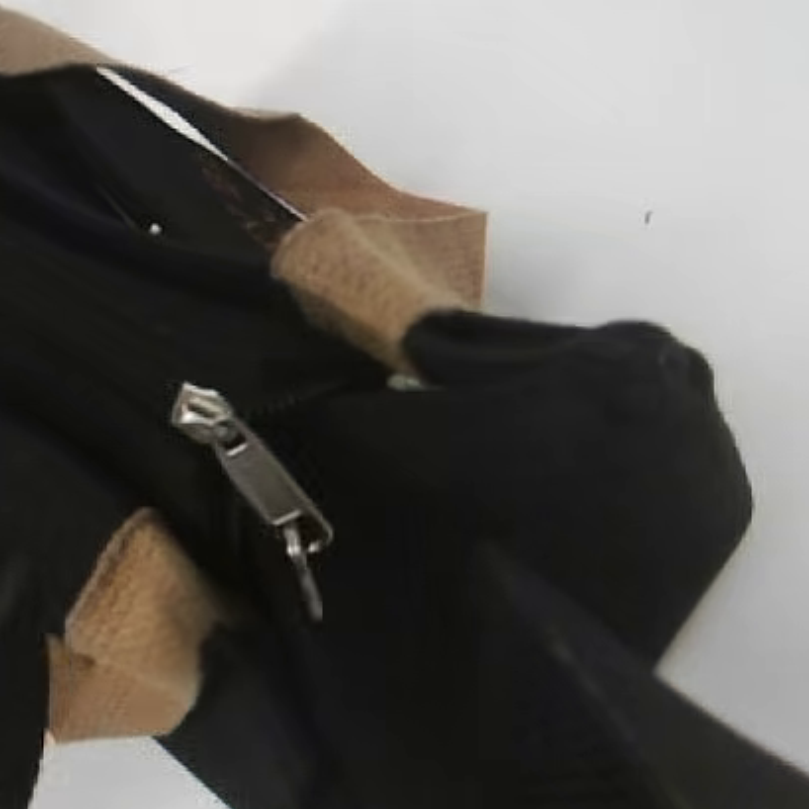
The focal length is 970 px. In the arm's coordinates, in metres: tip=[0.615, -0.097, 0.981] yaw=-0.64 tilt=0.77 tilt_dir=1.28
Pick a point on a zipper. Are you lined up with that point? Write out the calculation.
Zipper: pixel (258, 483)
Going straight down, the gripper lands at: (446, 689)
Error right in the picture ≈ -0.020 m
Error up in the picture ≈ 0.037 m
Picture right, in the arm's axes = (cos(yaw), sin(yaw)) = (cos(-0.64), sin(-0.64)) = (0.802, -0.597)
Picture up, in the arm's axes = (-sin(yaw), cos(yaw)) = (0.597, 0.802)
Move = error right * picture right + error up * picture up = -0.020 * (0.802, -0.597) + 0.037 * (0.597, 0.802) = (0.006, 0.042) m
Target = tip + move = (0.615, -0.097) + (0.006, 0.042) = (0.621, -0.055) m
Distance to move = sqrt(0.006^2 + 0.042^2) = 0.042 m
Lined up (within 0.02 m)? 0.042 >= 0.02, so no
